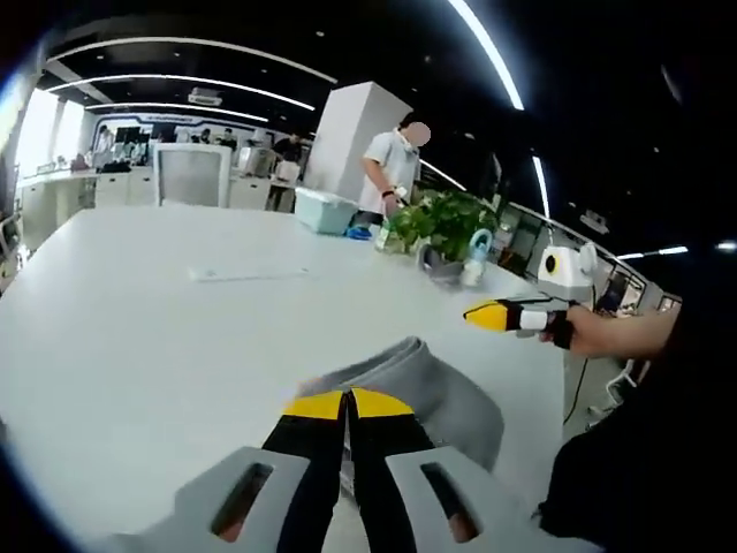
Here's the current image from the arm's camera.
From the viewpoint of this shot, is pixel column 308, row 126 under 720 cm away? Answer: Yep
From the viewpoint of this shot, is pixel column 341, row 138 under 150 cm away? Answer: Nope
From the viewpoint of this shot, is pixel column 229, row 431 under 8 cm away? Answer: Nope
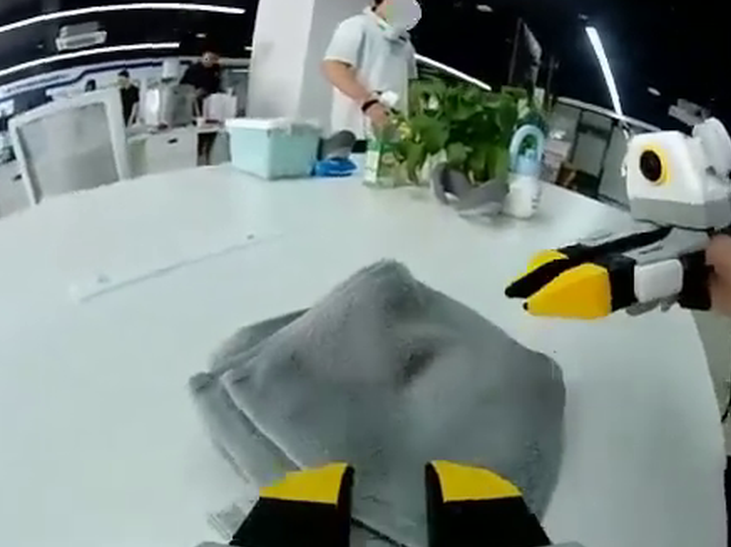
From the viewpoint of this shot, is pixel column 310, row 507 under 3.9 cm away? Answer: Nope
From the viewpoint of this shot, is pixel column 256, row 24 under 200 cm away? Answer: Nope
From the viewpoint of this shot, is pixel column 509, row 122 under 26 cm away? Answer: Nope
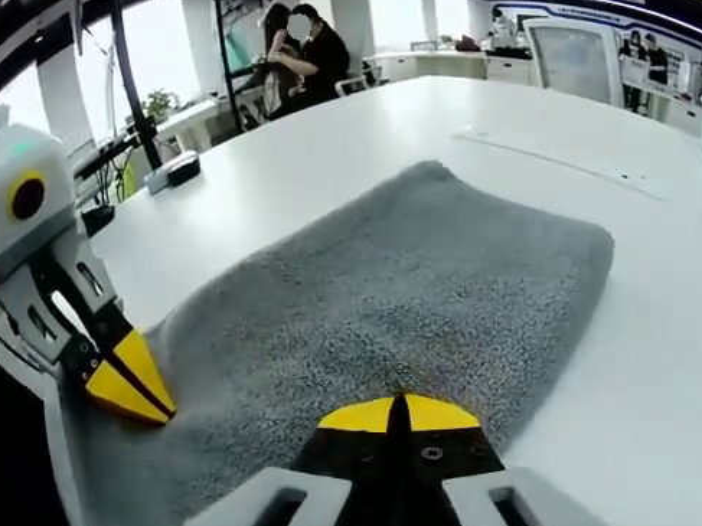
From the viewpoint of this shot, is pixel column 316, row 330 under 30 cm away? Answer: Yep
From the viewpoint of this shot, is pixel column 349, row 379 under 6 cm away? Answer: Nope
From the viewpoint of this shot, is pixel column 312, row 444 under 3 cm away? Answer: Nope
